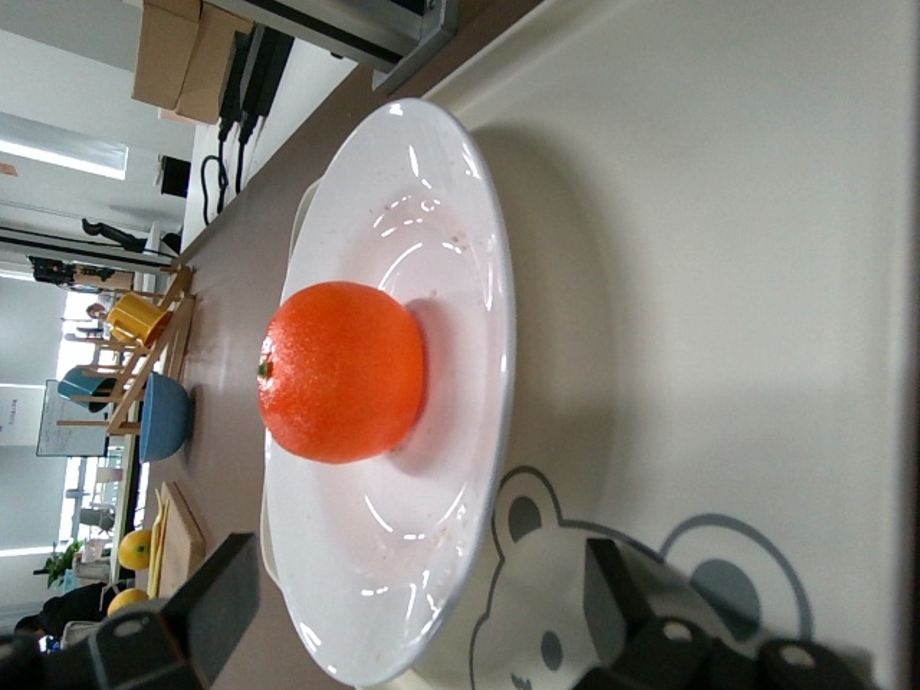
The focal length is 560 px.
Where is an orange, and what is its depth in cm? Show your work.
Location: (344, 371)
Opposite edges: (342, 281), (342, 463)
Span in the image = 463 - 281 = 182 px
True span ≈ 7.0 cm
Distance from the camera = focal length * true span / span in the image = 560 * 7.0 / 182 = 21.5 cm
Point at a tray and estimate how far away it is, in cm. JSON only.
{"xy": [720, 288], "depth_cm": 12.4}
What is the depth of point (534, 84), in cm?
19.4
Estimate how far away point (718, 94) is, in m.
0.132
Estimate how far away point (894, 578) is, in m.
0.091
